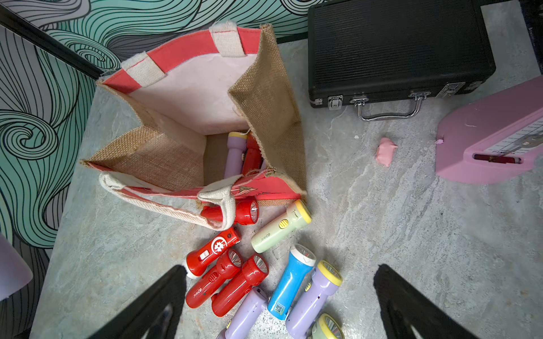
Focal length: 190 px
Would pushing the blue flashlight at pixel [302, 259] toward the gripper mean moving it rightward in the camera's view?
no
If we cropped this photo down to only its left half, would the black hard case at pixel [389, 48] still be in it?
no
